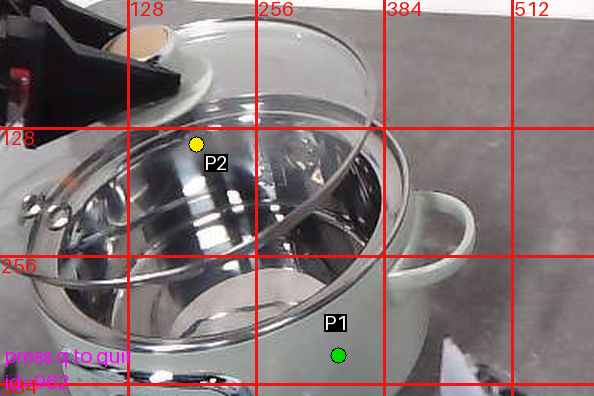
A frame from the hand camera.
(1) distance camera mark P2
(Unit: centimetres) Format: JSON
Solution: {"value_cm": 51.1}
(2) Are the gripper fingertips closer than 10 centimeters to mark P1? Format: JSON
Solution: {"value": false}
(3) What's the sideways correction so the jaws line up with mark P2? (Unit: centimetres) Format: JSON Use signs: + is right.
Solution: {"right_cm": -2.9}
